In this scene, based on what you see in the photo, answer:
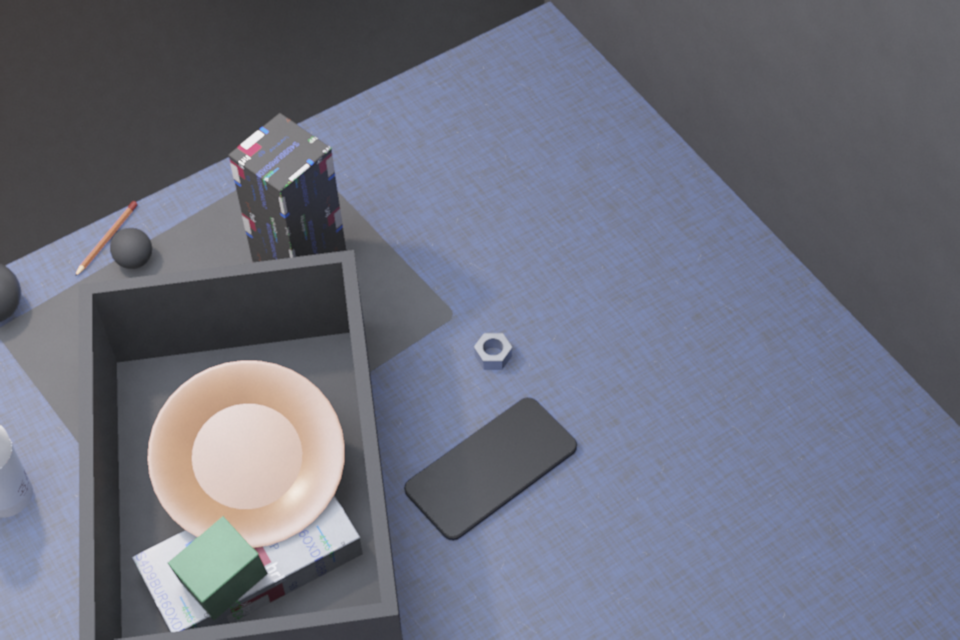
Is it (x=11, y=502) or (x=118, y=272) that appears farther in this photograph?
(x=118, y=272)

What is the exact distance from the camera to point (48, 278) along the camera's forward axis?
5.679 ft

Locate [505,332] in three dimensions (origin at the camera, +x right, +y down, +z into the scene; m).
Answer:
(0.025, 0.013, 1.679)

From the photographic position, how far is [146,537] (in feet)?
5.09

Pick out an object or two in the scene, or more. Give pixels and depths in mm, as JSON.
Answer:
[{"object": "nut", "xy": [493, 343], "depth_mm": 1662}, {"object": "phone", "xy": [490, 468], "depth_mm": 1580}]

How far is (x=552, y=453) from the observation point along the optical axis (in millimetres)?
1587

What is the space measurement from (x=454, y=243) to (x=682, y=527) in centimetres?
39.7

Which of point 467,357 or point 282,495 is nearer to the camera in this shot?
point 282,495

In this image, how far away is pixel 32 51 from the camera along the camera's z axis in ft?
10.37

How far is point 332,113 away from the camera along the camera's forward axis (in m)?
1.85

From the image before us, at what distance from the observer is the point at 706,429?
1608mm

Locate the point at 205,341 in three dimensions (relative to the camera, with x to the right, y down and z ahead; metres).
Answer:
(-0.271, 0.021, 1.657)

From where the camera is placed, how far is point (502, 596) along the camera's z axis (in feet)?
4.96

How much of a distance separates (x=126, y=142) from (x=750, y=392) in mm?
1704

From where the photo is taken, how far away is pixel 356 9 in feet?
10.51

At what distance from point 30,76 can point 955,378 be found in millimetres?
2078

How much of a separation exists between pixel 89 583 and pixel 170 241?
1.535 feet
